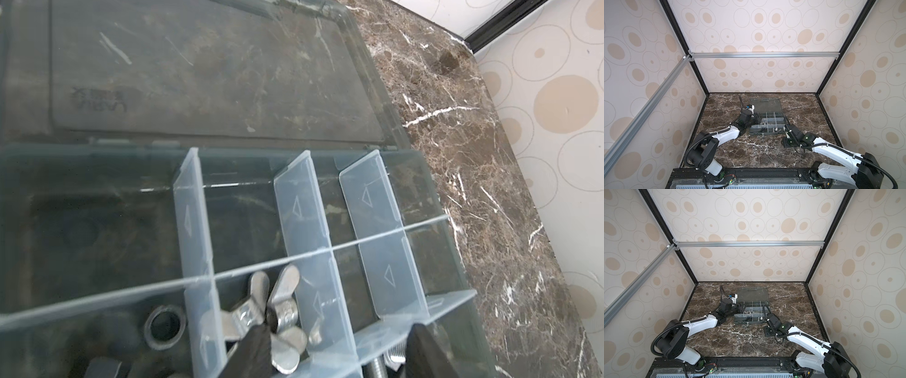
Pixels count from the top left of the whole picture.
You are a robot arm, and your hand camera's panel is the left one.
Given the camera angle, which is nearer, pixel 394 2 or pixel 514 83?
pixel 394 2

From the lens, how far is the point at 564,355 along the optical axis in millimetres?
416

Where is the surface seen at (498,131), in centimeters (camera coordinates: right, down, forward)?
(37.8, -10.3, 54.2)

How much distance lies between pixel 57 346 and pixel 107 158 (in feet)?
0.285

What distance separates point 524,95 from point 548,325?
0.420 meters

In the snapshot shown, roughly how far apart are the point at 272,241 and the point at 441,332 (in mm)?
191

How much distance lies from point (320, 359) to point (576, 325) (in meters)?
0.515

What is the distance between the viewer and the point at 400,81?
41.4 centimetres

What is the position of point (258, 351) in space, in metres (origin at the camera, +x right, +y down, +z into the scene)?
(-0.011, 0.040, 0.086)

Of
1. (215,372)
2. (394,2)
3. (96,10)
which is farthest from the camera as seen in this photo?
(394,2)

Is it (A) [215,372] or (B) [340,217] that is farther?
(B) [340,217]

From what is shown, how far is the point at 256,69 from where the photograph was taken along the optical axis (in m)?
0.285

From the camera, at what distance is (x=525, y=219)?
0.485 meters

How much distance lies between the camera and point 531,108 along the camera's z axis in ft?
1.899

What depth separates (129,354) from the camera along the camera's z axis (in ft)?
0.588

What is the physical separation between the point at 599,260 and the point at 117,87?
74.5cm

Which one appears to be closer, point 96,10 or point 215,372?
point 215,372

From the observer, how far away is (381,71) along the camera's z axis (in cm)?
39.6

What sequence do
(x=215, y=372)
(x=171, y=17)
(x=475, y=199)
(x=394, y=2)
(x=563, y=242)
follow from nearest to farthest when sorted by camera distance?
1. (x=215, y=372)
2. (x=171, y=17)
3. (x=475, y=199)
4. (x=394, y=2)
5. (x=563, y=242)

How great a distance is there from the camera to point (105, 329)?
0.177 metres

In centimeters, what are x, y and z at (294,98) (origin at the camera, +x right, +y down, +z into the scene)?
(-0.6, -8.3, 29.7)

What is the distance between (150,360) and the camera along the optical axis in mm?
183

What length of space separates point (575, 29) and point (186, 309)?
748mm
